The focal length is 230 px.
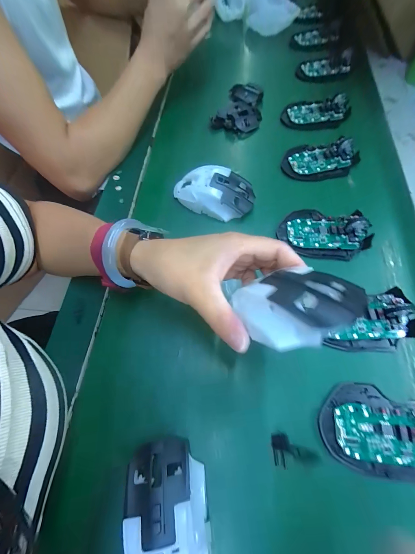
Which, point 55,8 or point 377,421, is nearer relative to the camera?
point 377,421

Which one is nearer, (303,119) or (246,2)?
(303,119)

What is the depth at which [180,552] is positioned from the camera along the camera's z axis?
0.173m

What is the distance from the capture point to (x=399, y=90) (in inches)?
17.12

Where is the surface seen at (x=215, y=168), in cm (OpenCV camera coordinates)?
(1.1, -15.2, 32.5)

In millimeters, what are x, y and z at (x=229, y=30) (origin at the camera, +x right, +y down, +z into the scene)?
(51, -569, 535)

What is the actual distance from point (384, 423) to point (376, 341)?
0.258ft

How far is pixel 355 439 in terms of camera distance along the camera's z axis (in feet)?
0.714

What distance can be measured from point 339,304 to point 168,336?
220 mm

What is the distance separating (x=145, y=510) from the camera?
0.601 ft

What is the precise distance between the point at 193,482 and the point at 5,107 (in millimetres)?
465

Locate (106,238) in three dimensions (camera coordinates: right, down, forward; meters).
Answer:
(-0.098, -0.037, 0.225)

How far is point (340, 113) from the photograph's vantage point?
402 millimetres

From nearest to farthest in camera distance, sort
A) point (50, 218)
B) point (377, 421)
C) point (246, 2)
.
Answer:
point (377, 421)
point (50, 218)
point (246, 2)

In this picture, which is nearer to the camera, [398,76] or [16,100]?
[16,100]

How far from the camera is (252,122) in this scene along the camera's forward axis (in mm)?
405

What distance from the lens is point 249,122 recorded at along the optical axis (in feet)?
1.321

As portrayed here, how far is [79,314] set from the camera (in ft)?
0.933

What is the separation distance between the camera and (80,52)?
0.652m

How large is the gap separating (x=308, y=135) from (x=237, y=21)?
40.2cm

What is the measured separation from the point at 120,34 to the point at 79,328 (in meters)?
0.621

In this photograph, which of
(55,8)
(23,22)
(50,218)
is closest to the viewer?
(50,218)

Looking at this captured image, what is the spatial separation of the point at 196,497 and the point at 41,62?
629 mm
